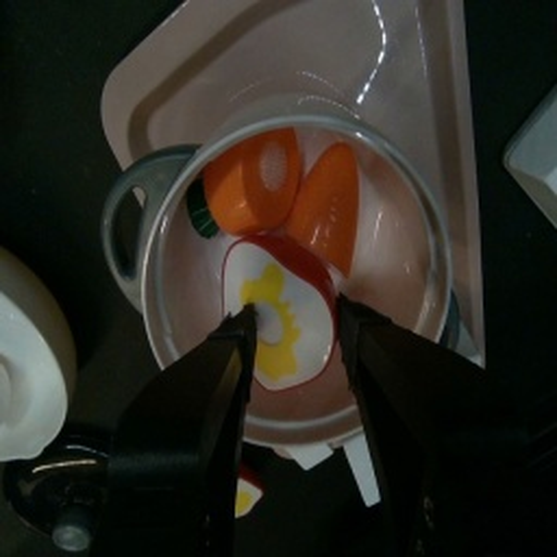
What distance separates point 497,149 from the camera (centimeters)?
Around 16 cm
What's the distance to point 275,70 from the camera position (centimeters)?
Around 14 cm
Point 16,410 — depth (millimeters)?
Around 207 mm
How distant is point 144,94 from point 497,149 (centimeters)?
Around 16 cm
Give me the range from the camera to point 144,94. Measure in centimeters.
Around 14 cm
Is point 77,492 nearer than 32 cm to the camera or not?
Yes
